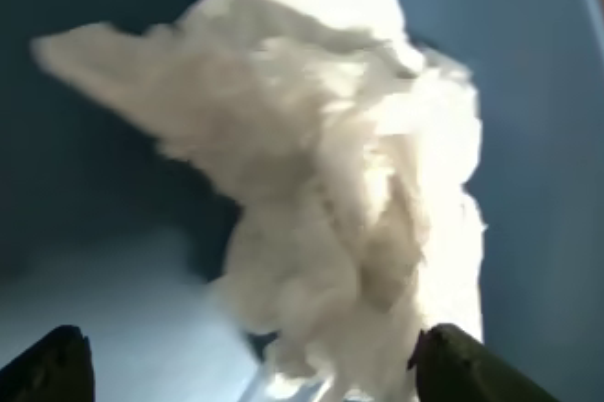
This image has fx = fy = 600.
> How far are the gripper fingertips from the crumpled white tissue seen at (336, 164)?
The crumpled white tissue is 0.034 metres away.
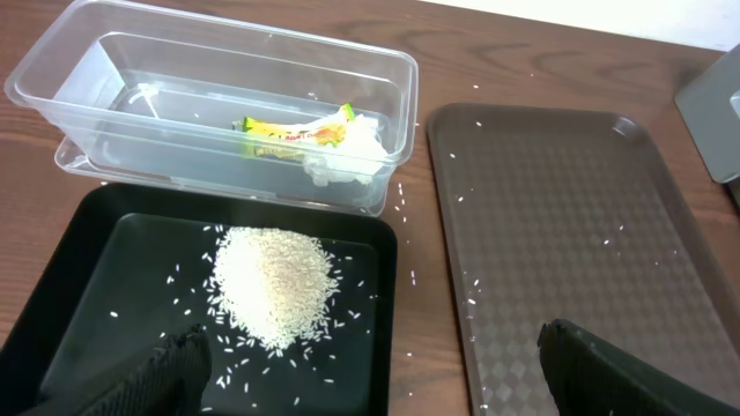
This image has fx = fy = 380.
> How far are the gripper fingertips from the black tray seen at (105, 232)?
The black tray seen at (105, 232) is 0.340 metres away.
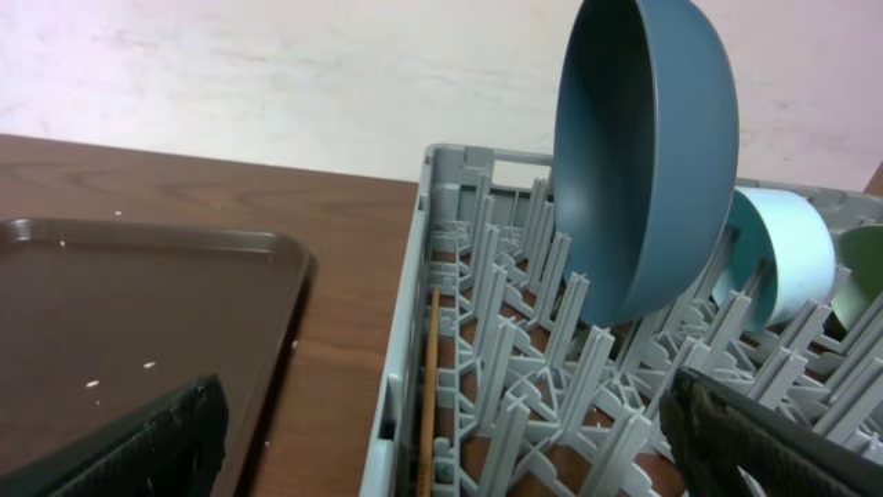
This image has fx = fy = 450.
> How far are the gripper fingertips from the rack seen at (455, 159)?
The rack seen at (455, 159) is 0.391 metres away.
